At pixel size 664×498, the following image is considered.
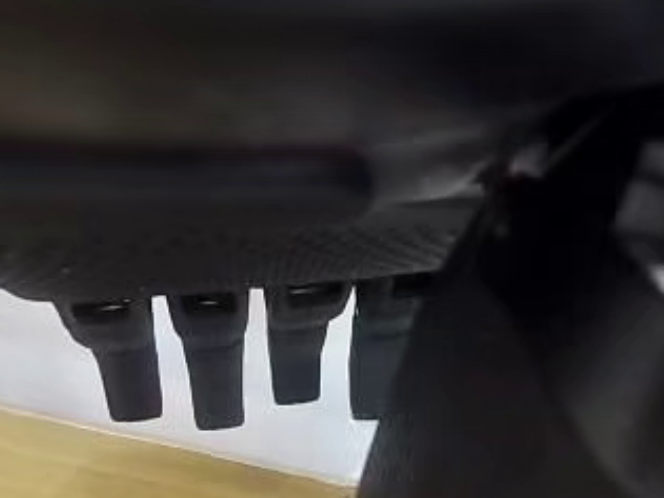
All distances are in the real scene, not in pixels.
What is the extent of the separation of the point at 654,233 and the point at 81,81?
0.052 metres

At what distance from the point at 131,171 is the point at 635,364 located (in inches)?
1.93

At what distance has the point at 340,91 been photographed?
62 millimetres

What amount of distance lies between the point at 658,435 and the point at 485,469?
0.049ft

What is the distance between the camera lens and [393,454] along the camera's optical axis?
7.3cm

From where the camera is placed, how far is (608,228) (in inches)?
2.45

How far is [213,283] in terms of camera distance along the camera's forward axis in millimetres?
90

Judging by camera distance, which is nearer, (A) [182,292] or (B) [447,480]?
(B) [447,480]

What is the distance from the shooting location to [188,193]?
2.64 inches

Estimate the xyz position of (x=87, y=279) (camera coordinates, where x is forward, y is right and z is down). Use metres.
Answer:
(0.083, -0.033, 0.004)

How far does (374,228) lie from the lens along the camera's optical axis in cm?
7.8

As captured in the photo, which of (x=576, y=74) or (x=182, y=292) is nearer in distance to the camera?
(x=576, y=74)

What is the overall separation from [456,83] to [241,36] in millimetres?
20

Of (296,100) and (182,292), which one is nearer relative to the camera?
(296,100)

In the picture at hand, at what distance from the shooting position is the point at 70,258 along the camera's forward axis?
0.077 metres

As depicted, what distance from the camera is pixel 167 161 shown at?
0.064 metres

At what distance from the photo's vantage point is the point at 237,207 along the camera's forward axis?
0.231 ft

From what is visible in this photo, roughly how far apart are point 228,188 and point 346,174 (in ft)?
0.040

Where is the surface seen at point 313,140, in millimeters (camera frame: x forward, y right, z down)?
(65, -2, -10)

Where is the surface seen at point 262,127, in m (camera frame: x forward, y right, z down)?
(0.063, -0.007, -0.011)

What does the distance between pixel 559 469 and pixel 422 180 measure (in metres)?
0.031
